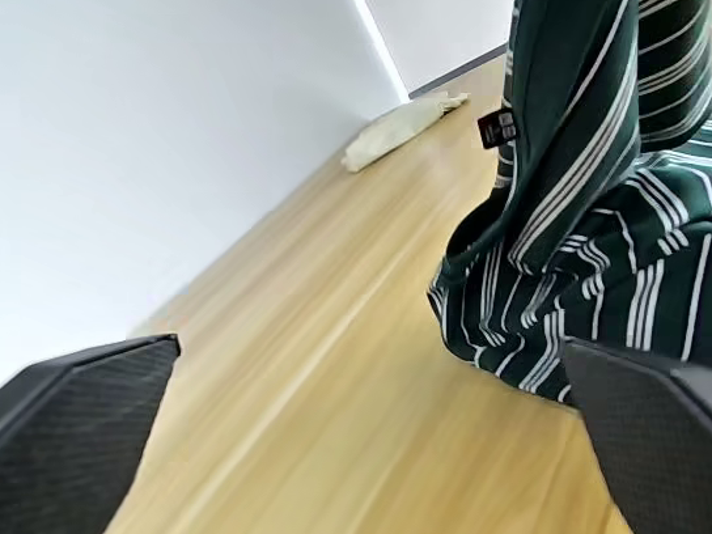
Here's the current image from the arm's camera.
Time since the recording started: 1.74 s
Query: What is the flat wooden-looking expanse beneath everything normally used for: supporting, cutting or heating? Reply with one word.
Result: Supporting
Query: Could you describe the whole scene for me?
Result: A tilted view shows a light wood-grain surface with a crumpled, dark green striped cloth on the right. A small pale, crumpled item lies farther back near a white wall. Two dark gripper fingers poke in from the lower left and lower right.
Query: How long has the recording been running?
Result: The recording has been running for 1.74 seconds.
Query: I want to know how far the white wall at (135, 115) is from the camera. (in millimeters)
Result: 639 mm
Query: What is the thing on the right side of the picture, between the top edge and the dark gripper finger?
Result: It is a piece of dark green fabric with white stripes and a small black tag.
Query: dist the surface at (486, 317) to the white wall at (135, 115), in millimeters?
Result: 646 mm
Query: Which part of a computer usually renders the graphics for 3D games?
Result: The graphics card (GPU)
